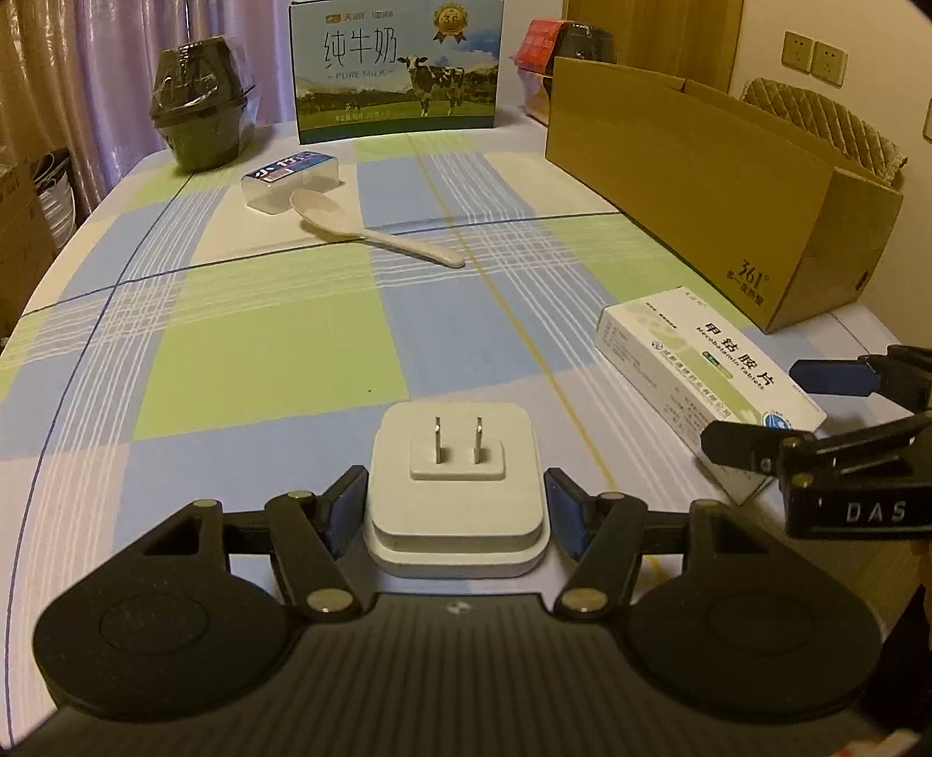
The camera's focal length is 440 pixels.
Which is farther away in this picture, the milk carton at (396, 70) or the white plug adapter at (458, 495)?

milk carton

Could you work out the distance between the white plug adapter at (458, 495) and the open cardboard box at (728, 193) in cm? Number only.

28.0

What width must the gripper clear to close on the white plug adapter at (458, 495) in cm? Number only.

5.6

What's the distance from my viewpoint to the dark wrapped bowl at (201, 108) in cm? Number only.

37.4

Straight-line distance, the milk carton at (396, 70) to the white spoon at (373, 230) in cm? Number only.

31.9

